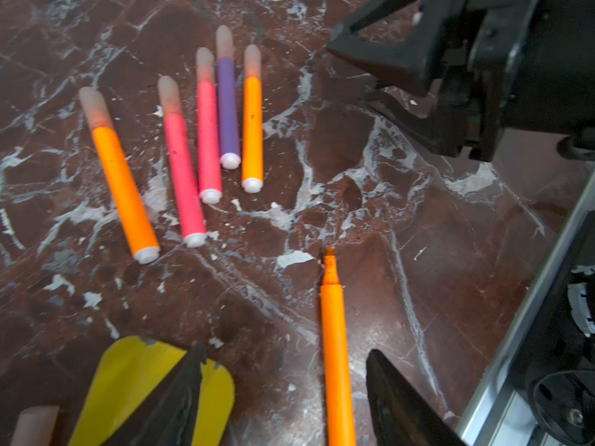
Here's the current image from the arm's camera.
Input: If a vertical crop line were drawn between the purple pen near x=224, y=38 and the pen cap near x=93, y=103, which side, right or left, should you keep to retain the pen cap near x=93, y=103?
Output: left
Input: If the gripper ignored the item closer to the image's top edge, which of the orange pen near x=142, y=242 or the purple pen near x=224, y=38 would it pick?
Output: the orange pen
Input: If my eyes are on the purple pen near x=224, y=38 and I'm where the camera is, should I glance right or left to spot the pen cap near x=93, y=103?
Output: left
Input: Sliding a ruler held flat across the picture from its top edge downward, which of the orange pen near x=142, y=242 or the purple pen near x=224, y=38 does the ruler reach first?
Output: the purple pen
